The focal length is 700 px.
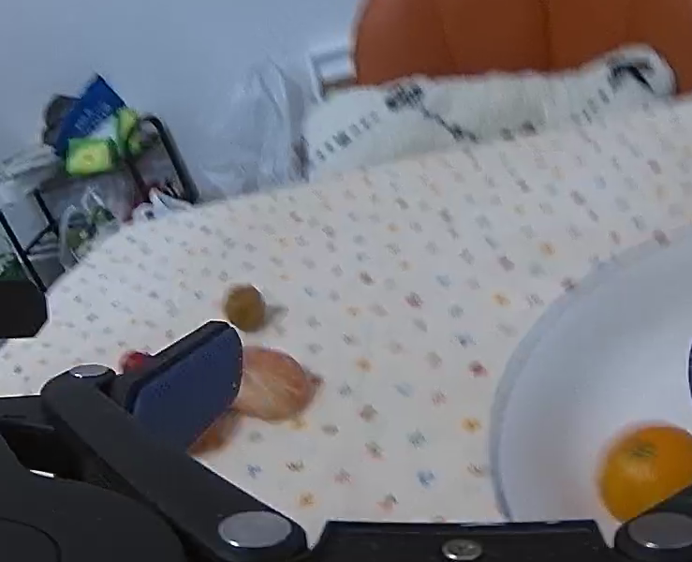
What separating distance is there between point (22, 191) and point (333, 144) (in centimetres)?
149.6

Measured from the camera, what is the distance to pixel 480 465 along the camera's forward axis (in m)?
0.28

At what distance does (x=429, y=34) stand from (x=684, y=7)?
337mm

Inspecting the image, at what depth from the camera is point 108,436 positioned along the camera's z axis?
79mm

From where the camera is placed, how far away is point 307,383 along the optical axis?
359 millimetres

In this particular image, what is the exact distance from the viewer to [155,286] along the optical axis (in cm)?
51.9

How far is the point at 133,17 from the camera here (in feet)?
5.88

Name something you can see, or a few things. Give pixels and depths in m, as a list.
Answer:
- plate (541, 368): 0.267 m

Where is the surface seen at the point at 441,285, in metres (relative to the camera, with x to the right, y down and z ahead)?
(0.054, 0.003, 0.396)

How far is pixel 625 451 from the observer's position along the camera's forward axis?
217mm

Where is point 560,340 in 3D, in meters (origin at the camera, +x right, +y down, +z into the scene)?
(0.086, 0.026, 0.275)

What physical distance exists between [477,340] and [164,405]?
258 mm

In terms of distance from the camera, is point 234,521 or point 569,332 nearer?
point 234,521

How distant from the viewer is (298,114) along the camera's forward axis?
1663mm

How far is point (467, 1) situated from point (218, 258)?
0.49 m

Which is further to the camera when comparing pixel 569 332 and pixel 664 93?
pixel 664 93

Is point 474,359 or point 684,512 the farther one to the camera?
point 474,359

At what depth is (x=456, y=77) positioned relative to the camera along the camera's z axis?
84.1cm
